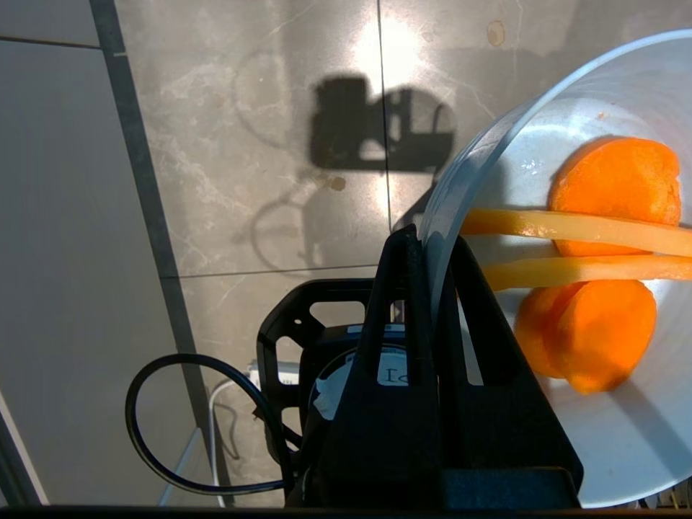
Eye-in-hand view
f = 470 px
[request] Using depth, how far is the spot at pixel (60, 373) from the spot at pixel (355, 228)? I need it in metres. Number only.
[reply] 0.456
[request] please estimate depth for the spot at pixel (355, 228)
I need it in metres. Number only.
[reply] 0.789
[request] how far away is the spot at pixel (176, 34) from the camera in this shot
I need it in metres. Number only.
[reply] 0.692
[request] Tell me if the spot at pixel (59, 71) is nearer to the camera than 0.2 metres.
[reply] no
[request] please estimate depth for the spot at pixel (207, 298)
I need it in metres. Number only.
[reply] 0.851
[request] Compared with the spot at pixel (592, 164), is the spot at pixel (424, 132) farther from the camera?
[reply] yes
[request] Is the spot at pixel (60, 373) in excess of 0.2 metres from the lens?
[reply] yes
